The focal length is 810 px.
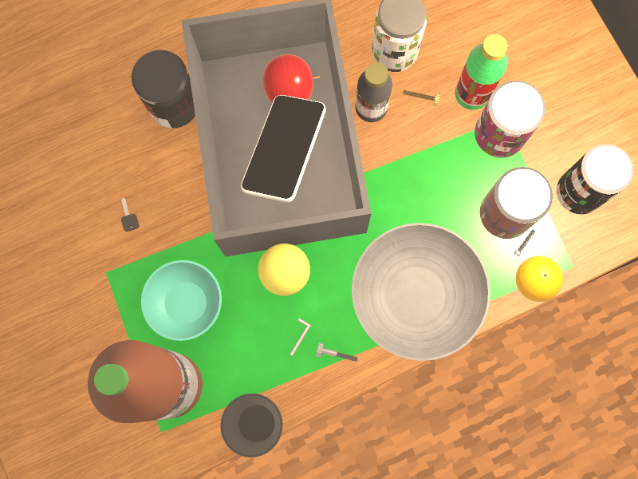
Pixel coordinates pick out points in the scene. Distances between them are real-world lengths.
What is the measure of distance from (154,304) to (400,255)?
0.34m

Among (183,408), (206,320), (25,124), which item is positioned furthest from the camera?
(25,124)

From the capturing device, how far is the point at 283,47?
117.9cm

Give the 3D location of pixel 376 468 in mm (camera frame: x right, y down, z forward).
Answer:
(122, 489, 1728)

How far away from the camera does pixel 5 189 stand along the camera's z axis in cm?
114.8

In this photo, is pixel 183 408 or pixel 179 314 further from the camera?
pixel 179 314

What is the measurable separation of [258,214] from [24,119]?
14.59 inches

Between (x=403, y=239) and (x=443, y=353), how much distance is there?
0.16m

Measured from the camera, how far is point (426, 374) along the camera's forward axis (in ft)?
5.79

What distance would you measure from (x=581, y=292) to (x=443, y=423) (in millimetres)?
425

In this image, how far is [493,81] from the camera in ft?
3.49

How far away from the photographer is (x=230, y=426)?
103.9 centimetres

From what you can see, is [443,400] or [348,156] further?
[443,400]

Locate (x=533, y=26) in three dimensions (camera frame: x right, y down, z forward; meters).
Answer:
(0.316, -0.313, 1.190)

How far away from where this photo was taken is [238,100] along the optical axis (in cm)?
116.7

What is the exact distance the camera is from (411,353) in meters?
1.06

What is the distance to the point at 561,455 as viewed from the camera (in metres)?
1.73
